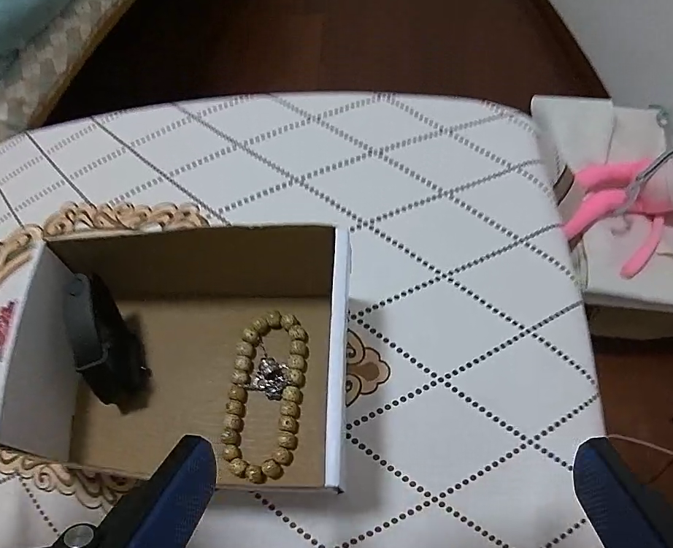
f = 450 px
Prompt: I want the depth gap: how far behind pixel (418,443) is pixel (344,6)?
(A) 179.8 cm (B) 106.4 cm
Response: B

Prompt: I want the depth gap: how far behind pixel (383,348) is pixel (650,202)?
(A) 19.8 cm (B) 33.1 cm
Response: B

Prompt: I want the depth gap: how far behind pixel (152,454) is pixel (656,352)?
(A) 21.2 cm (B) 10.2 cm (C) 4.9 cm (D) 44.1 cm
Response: D

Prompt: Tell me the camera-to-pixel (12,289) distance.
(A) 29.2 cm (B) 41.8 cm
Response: A

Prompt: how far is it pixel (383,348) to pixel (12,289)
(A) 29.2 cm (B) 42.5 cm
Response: A

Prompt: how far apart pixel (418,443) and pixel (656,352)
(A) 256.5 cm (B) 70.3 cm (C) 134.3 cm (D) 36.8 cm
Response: B

